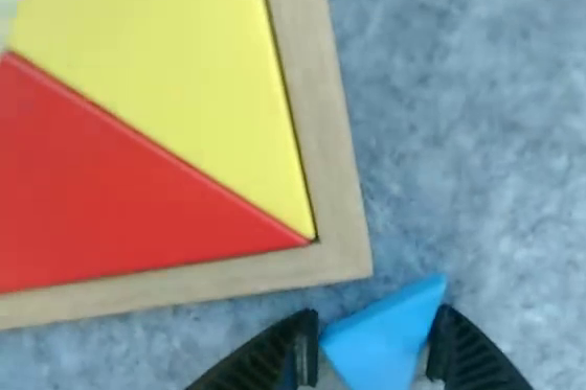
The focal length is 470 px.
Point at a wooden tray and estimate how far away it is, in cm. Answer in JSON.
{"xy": [337, 193], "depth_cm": 9.5}
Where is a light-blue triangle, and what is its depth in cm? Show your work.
Position in the image: (382, 354)
Edge pixels: (332, 323), (417, 355)
Size in pixels = sqrt((417 - 332)^2 + (355 - 323)^2) = 91 px
True size ≈ 2.2 cm
Distance from the camera = focal length * true size / size in pixels = 470 * 2.2 / 91 = 11.4 cm
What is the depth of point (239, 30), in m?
0.084
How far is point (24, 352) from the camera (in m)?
0.124
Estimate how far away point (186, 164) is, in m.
0.093
